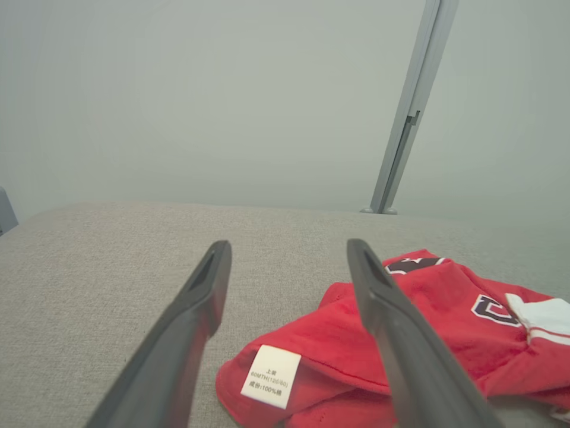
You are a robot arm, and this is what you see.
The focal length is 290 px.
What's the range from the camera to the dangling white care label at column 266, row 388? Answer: It's roughly 162 mm from the lens.
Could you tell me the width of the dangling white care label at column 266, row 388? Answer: Roughly 26 mm.
